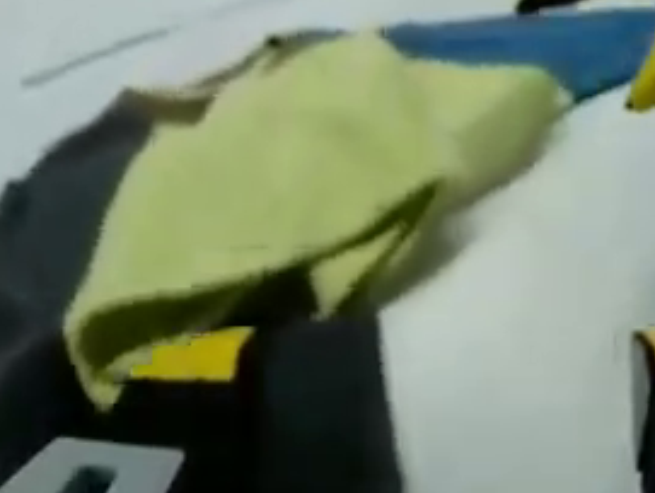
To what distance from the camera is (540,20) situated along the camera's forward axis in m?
0.385

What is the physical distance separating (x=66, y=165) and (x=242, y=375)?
21.1 centimetres

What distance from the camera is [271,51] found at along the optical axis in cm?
33.7

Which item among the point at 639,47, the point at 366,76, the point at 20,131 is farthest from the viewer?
the point at 639,47

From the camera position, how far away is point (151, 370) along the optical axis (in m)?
0.103

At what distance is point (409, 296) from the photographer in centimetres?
20.2

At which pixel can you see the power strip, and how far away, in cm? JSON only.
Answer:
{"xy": [160, 32], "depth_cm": 38.3}

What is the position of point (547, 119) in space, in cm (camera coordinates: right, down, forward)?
(12.2, -6.9, 26.1)

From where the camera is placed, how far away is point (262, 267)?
0.182 m

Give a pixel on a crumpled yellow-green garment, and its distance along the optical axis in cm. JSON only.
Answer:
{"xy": [303, 170], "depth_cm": 22.6}

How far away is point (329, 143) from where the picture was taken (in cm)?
22.9

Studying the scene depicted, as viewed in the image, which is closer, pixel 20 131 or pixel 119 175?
pixel 119 175

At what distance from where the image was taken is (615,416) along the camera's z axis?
155 millimetres

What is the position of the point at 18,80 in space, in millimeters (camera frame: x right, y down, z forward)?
(-252, -108, 339)

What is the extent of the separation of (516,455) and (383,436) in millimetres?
43

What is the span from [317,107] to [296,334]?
4.54 inches

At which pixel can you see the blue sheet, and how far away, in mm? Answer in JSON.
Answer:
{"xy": [545, 44], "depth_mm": 351}

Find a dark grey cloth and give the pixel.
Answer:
(10, 303)

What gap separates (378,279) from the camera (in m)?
0.202

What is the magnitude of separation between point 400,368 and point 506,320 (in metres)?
0.046

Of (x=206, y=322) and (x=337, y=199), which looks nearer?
(x=206, y=322)
